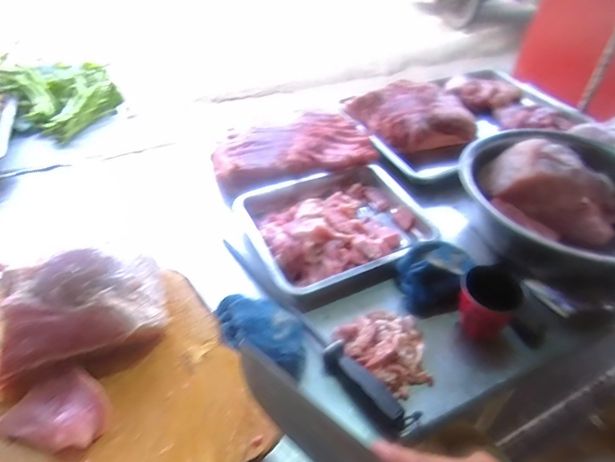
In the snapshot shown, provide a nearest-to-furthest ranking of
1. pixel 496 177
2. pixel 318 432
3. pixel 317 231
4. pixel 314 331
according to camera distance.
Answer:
pixel 318 432 → pixel 314 331 → pixel 317 231 → pixel 496 177

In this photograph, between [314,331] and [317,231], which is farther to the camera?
[317,231]

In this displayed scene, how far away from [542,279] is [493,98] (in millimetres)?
681

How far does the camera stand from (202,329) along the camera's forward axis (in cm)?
49.4

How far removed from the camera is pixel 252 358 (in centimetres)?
39.2

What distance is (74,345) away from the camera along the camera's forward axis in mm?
421

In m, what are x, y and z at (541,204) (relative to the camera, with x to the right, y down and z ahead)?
(0.402, -0.045, 0.686)

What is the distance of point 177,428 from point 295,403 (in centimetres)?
12.3

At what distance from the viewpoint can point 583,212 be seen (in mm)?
672

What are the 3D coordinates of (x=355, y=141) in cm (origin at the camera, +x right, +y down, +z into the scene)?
(10.4, -19.1, 87.9)

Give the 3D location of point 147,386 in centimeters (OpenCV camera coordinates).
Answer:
(-16.0, 15.7, 43.4)

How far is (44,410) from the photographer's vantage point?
40.3 cm

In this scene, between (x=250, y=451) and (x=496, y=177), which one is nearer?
(x=250, y=451)

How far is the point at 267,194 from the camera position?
31.59 inches

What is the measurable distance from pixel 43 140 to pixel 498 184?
95.2 centimetres

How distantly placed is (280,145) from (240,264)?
28.7cm

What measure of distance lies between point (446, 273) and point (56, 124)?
85.6 centimetres

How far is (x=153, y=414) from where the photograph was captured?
41.4 centimetres

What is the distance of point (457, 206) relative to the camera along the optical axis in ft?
2.723

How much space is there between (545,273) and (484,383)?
22.4 centimetres

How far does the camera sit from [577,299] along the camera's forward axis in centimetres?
62.7

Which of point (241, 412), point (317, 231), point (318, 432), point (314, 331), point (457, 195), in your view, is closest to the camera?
point (318, 432)

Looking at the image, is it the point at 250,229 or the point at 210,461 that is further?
the point at 250,229
